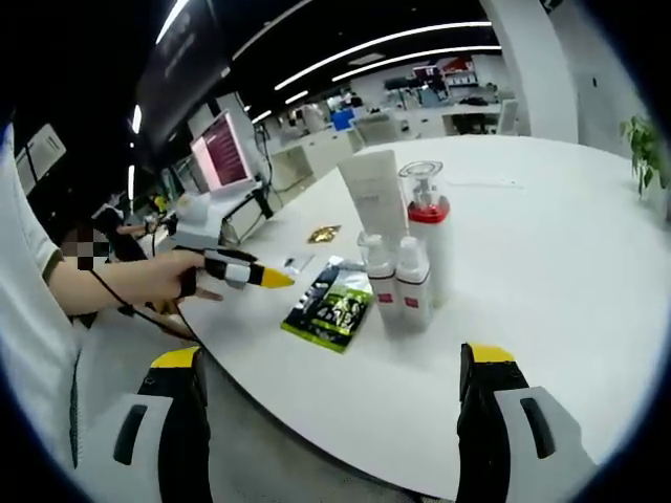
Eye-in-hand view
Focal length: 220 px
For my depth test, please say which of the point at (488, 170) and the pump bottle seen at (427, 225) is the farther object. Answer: point at (488, 170)
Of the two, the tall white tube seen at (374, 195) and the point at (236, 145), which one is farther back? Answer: point at (236, 145)
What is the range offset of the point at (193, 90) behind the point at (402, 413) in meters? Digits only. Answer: 0.213
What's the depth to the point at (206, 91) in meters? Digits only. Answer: 0.370
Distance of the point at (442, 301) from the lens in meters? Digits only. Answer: 0.248
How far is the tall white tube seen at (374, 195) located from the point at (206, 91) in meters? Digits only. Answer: 0.511
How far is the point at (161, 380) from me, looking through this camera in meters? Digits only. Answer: 0.060
